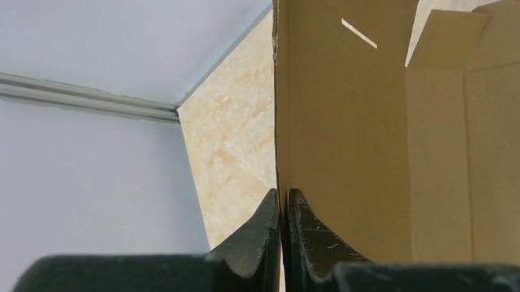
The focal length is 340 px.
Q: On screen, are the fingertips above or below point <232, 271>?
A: above
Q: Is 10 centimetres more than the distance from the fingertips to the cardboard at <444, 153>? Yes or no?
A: no
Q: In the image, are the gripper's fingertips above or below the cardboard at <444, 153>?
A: below
